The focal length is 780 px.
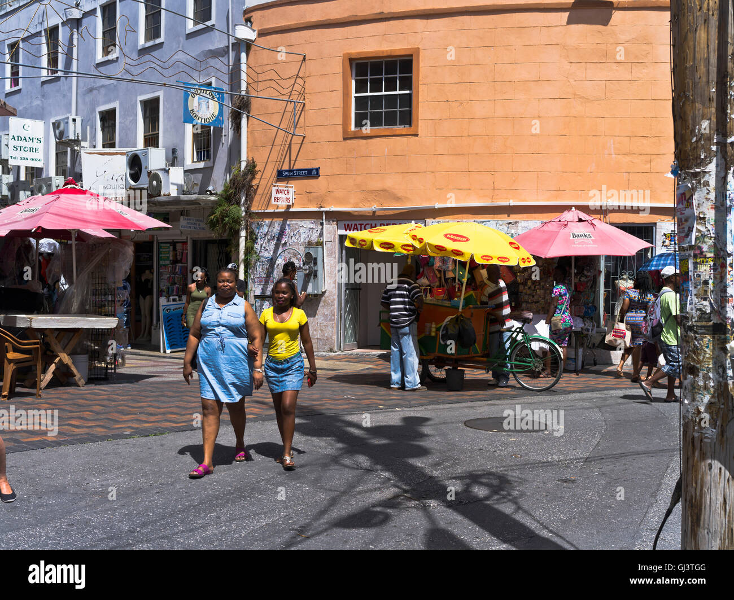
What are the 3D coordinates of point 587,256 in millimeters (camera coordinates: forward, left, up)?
(14406, -4075, 803)

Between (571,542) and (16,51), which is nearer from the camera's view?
(571,542)

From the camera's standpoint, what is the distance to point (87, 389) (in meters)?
11.1

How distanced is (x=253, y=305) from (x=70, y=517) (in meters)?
12.2

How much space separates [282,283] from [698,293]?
3862 millimetres

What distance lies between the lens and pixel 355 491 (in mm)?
5910

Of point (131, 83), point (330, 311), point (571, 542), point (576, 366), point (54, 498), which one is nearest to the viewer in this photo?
point (571, 542)

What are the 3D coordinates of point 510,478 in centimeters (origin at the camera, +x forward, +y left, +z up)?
(634, -116, -145)

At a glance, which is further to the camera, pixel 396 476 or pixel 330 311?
pixel 330 311

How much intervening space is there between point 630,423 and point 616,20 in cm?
948

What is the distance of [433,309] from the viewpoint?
38.4 feet

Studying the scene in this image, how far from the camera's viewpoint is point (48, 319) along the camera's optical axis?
10.5m

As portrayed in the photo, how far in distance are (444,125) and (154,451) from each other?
34.0 ft

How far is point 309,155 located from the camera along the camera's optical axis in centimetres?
1670

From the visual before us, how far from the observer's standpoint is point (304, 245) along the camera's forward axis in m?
16.9

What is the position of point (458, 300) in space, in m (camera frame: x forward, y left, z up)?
(11.59, -1.36, 0.00)

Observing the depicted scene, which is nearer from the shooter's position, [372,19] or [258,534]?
[258,534]

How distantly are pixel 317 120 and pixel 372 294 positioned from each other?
3.96 m

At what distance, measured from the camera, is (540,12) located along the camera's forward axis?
1515 cm

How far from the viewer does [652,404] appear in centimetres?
1005

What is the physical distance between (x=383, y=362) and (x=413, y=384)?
12.4 feet

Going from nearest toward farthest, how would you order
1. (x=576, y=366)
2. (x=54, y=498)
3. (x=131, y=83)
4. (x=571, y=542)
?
(x=571, y=542)
(x=54, y=498)
(x=576, y=366)
(x=131, y=83)

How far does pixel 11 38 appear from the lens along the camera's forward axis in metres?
22.4
